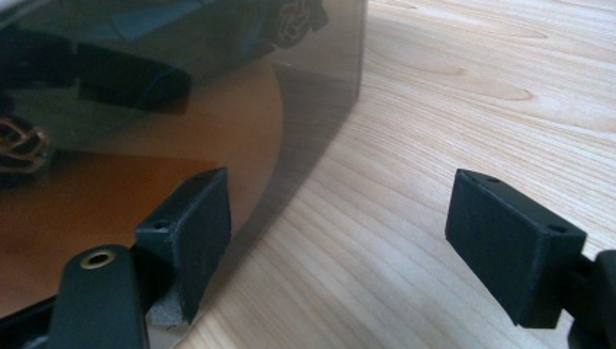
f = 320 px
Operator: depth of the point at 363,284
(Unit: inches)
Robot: 5.2 inches.
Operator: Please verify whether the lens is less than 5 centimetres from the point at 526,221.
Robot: No.
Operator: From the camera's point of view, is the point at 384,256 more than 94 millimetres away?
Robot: Yes.
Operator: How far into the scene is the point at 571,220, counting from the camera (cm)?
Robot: 13.3 centimetres.
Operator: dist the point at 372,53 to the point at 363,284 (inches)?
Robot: 6.6 inches.
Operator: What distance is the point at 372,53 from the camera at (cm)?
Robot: 23.1 centimetres.
